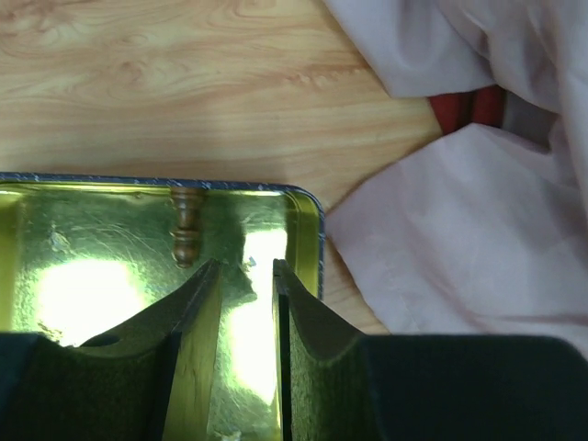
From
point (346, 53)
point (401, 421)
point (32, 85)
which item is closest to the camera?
point (401, 421)

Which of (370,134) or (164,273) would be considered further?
(370,134)

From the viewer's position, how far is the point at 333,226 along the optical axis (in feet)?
0.729

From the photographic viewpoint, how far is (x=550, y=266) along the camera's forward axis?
224mm

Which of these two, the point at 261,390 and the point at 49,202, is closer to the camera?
the point at 49,202

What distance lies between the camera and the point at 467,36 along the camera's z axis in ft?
0.667

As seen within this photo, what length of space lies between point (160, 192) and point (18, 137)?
0.261 feet

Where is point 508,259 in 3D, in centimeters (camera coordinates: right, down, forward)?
(11.7, 2.1, 22.6)

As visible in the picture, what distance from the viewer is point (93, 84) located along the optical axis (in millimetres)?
204

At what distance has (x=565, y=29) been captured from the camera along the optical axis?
141 mm

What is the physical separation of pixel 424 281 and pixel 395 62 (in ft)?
0.386

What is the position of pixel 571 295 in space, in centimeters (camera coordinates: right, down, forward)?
(15.0, 4.1, 22.5)

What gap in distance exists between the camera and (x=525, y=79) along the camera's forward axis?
7.05 inches

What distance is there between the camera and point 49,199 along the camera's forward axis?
199 millimetres

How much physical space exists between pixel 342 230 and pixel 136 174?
0.116m

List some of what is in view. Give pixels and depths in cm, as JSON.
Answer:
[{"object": "wooden table", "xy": [106, 73], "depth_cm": 20.5}]

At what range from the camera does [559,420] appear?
0.031 m

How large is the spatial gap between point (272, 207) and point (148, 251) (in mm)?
72
